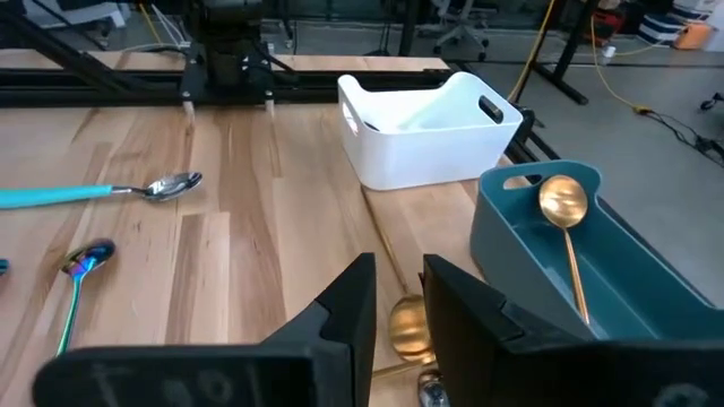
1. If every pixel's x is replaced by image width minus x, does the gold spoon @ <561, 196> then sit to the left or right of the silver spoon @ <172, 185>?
left
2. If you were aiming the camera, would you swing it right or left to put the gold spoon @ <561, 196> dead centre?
right
